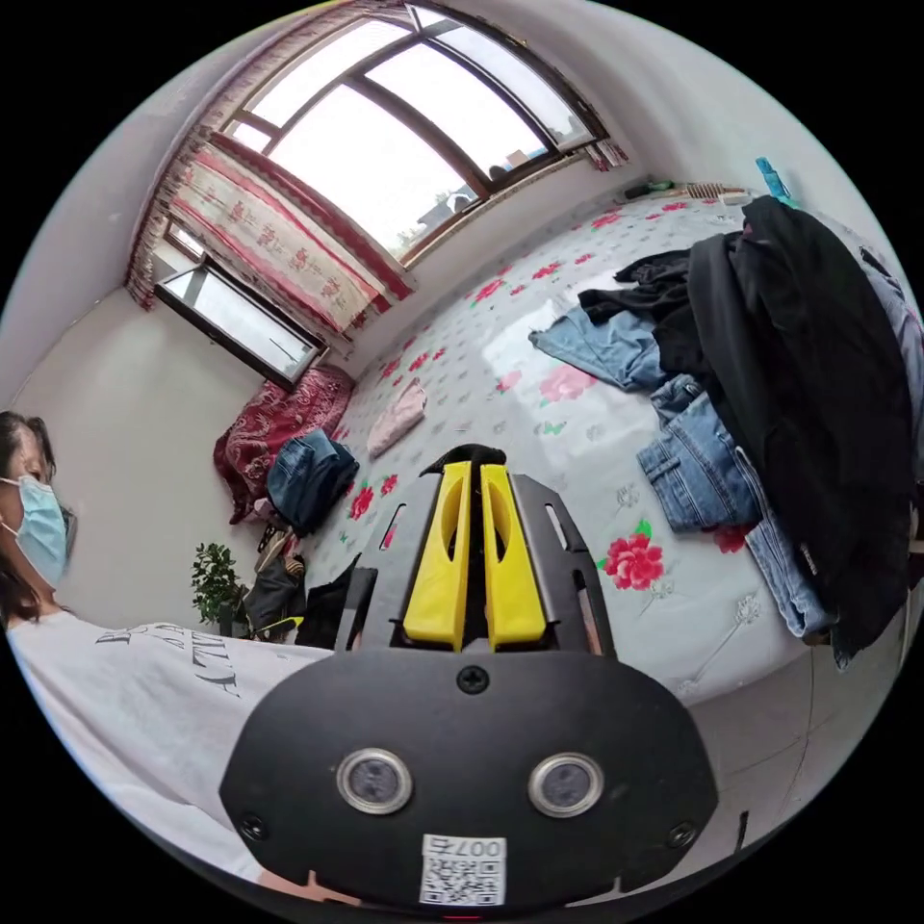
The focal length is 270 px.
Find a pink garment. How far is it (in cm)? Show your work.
Pixel: (405, 412)
Endpoints: (369, 452), (424, 391)
Size in the image = sqrt((424 - 369)^2 + (452 - 391)^2) = 82 px
Actual size ≈ 31.7 cm
Distance = focal length * actual size / size in the image = 270 * 31.7 / 82 = 104.4 cm
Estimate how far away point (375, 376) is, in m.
1.732
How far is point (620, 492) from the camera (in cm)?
37.0
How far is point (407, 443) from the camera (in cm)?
90.4
